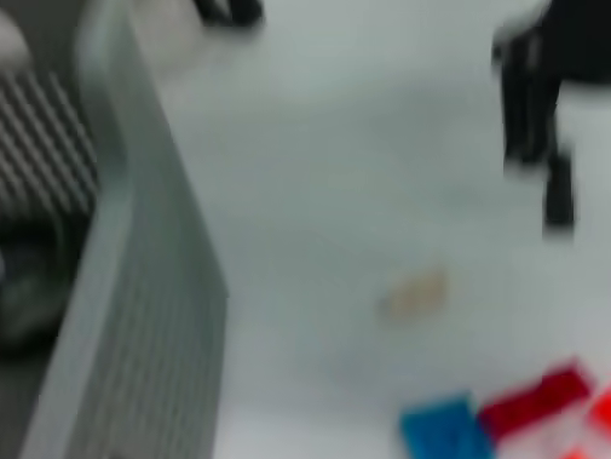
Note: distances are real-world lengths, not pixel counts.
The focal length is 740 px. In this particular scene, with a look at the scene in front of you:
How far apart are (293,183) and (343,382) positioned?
12.6cm

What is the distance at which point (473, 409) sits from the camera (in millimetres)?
315

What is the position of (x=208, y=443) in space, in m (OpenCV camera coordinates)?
(-0.041, 0.090, 0.308)

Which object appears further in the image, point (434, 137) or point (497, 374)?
point (434, 137)

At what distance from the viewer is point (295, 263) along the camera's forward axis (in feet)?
1.258

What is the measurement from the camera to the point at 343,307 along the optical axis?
364mm

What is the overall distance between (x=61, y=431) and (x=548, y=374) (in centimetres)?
22.0

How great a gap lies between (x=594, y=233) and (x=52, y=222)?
0.904 feet

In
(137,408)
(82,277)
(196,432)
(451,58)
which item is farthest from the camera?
(451,58)

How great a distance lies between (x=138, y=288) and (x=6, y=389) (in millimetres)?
158

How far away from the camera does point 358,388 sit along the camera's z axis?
0.337 m

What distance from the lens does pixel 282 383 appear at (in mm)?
343

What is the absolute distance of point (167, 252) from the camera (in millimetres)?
265

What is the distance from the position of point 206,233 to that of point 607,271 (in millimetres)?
192

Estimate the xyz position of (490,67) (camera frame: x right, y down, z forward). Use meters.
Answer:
(0.112, -0.098, 0.452)

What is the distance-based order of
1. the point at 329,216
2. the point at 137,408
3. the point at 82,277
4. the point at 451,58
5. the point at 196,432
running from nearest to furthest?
the point at 82,277 < the point at 137,408 < the point at 196,432 < the point at 329,216 < the point at 451,58

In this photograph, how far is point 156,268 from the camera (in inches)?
9.94

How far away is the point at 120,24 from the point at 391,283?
20.2 centimetres

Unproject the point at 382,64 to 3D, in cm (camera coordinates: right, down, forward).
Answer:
(4.9, -10.3, 46.6)

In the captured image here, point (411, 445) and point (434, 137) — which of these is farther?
point (434, 137)

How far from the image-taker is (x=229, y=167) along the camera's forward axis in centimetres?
43.1

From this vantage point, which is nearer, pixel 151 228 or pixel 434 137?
pixel 151 228

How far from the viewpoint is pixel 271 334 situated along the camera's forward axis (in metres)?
0.360
